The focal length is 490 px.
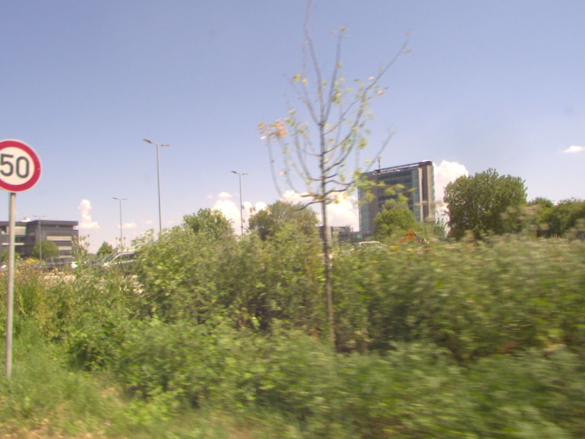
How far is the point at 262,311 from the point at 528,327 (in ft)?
13.9

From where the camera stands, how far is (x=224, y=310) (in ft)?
22.6

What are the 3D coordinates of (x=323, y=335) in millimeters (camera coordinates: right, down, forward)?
(460, 1695, 7424)

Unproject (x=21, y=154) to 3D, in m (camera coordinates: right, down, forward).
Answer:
(-3.13, -0.72, 5.53)

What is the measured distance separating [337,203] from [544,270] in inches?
127

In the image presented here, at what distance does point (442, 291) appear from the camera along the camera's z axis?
4936 mm

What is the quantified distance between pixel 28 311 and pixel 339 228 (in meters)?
6.09

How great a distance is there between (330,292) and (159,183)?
34.9m

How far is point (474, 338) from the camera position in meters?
4.83

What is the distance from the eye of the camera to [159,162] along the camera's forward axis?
39.7 metres

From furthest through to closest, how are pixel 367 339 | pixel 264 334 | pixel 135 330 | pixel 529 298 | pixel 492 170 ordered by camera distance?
pixel 492 170
pixel 264 334
pixel 135 330
pixel 367 339
pixel 529 298

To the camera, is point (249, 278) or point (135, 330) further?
point (249, 278)

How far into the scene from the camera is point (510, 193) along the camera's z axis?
44319mm

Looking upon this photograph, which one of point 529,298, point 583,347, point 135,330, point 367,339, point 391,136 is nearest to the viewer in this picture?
point 583,347

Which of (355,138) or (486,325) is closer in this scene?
(486,325)

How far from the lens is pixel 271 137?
6172 millimetres

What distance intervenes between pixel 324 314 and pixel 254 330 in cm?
121

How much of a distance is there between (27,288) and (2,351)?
2.88 m

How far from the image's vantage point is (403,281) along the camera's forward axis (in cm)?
573

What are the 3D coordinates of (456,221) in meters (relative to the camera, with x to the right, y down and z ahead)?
(15.28, 0.27, 47.59)

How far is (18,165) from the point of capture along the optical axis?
18.0 ft

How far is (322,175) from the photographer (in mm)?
6981
